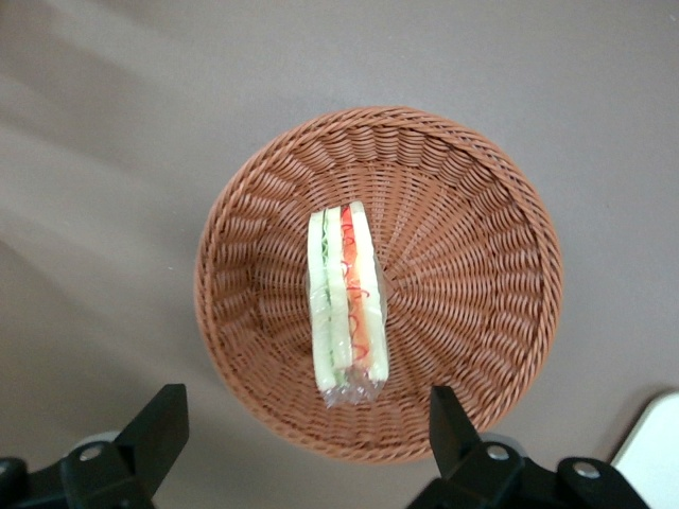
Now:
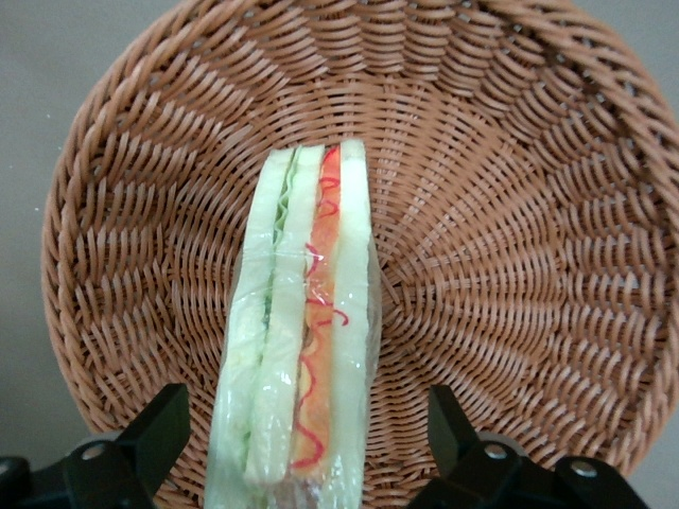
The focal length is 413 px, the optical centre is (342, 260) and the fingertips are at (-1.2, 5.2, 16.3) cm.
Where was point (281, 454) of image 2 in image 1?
[349, 355]
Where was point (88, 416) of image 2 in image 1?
[228, 382]
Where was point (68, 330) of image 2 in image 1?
[212, 329]
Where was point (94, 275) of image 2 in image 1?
[221, 298]
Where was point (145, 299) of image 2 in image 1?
[246, 311]
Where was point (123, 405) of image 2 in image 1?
[244, 374]
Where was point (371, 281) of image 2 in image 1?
[378, 274]
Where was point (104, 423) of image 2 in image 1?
[238, 385]
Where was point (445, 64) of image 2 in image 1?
[399, 152]
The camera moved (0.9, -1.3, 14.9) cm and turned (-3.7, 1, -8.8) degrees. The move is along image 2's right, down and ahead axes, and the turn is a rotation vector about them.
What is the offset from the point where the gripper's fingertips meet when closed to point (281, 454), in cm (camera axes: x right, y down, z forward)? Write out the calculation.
Match in image 1: (349, 355)
Lens distortion: small
Without the rotation = (349, 355) rotated by (3.7, -1, 8.8) degrees = (329, 327)
Shift in y = 327 - 454 = -127 px
Pixels from centre = 327 - 260 = 67 px
Depth = (focal length * move down - pixels from centre * move ahead) / shift = (413 * (-1.3) - 67 * 14.9) / (-127) = (-536.9 - 998.3) / (-127) = -1535.2 / (-127) = 12.1 cm
Right of the camera = (x - centre x) * depth / focal length = (281 - 342) * 12.1 / 413 = -1.8 cm
Down from the camera = (y - centre y) * depth / focal length = (454 - 260) * 12.1 / 413 = 5.7 cm
Offset = (right, down, depth) - fingertips = (-1.8, 5.7, 12.1) - (-1.2, 5.2, 16.3) = (-0.6, 0.5, -4.2) cm
If I closed now, would that point be between the fingertips? maybe
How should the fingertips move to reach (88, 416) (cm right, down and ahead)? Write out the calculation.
Match in image 1: (228, 382)
Lens distortion: small
Without the rotation = (228, 382) rotated by (3.7, -1, 8.8) degrees = (207, 335)
Shift in x = 207 - 88 = 119 px
Pixels from centre = 207 - 342 = -135 px
Depth = (focal length * move right - pixels from centre * move ahead) / shift = (413 * 0.9 - (-135) * 14.9) / 119 = (371.7 - (-2011.5)) / 119 = 2383.2 / 119 = 20.0 cm
Right of the camera = (x - centre x) * depth / focal length = (88 - 342) * 20.0 / 413 = -12.3 cm
Down from the camera = (y - centre y) * depth / focal length = (416 - 260) * 20.0 / 413 = 7.6 cm
Offset = (right, down, depth) - fingertips = (-12.3, 7.6, 20.0) - (-1.2, 5.2, 16.3) = (-11.1, 2.4, 3.7) cm
If I closed now, would that point be between the fingertips? no
